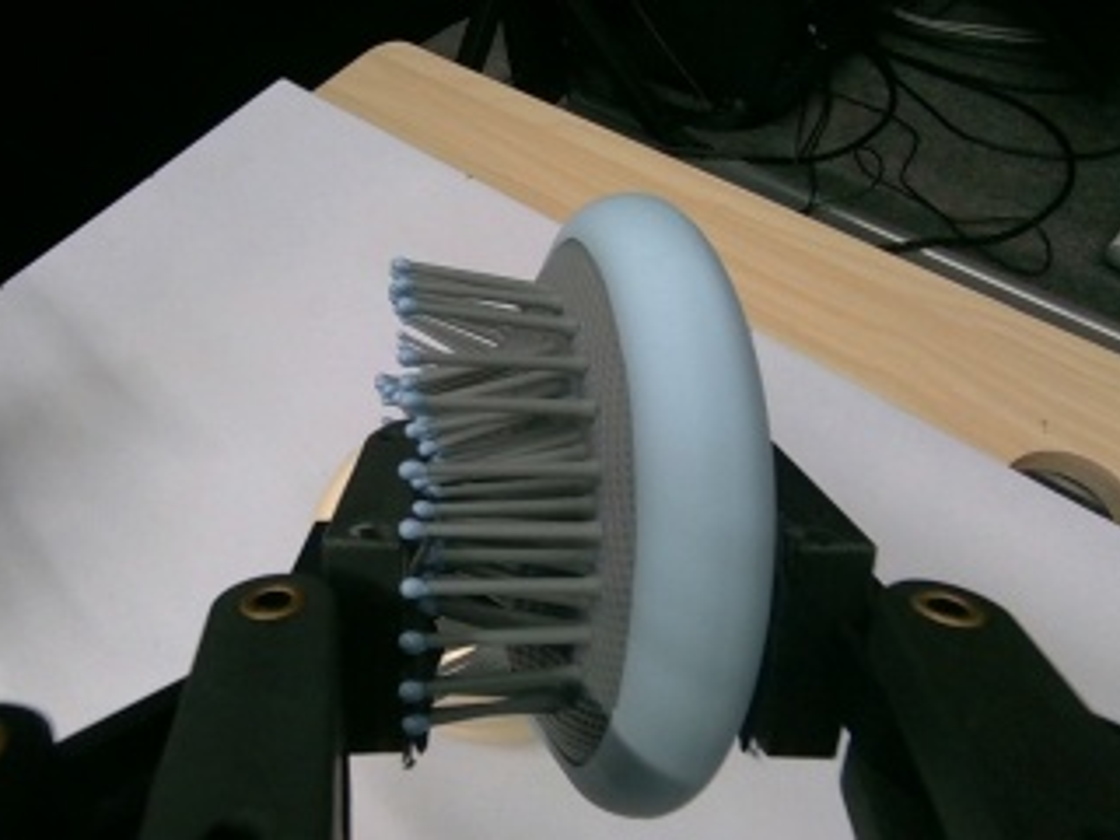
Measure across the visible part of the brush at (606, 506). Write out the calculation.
Real size ≈ 3.6 cm
Edges: (402, 520), (772, 495)
Apparent size = sqrt((772 - 402)^2 + (520 - 495)^2) = 371 px
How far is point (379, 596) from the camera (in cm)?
7.5
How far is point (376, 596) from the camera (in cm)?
7.6
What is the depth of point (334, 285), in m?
0.44
